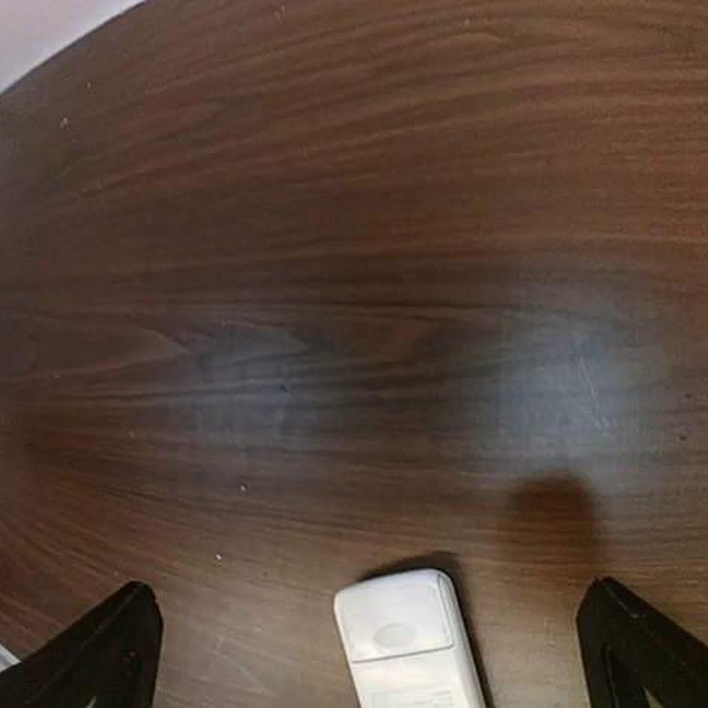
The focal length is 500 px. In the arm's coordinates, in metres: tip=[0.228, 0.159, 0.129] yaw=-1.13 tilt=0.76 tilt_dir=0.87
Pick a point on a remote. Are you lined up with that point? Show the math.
Remote: pixel (406, 645)
Going straight down, the gripper lands at: (478, 544)
Offset right in the image ≈ -0.028 m
Offset up in the image ≈ -0.043 m
Image right, in the arm's axes = (cos(yaw), sin(yaw)) = (cos(-1.13), sin(-1.13)) = (0.427, -0.904)
Image up, in the arm's axes = (-sin(yaw), cos(yaw)) = (0.904, 0.427)
Move = offset right * image right + offset up * image up = -0.028 * (0.427, -0.904) + (-0.043) * (0.904, 0.427) = (-0.051, 0.007) m
Target = tip + move = (0.228, 0.159) + (-0.051, 0.007) = (0.177, 0.166) m
Distance to move = sqrt((-0.051)^2 + 0.007^2) = 0.051 m
Lined up (within 0.02 m)? 0.051 >= 0.02, so no
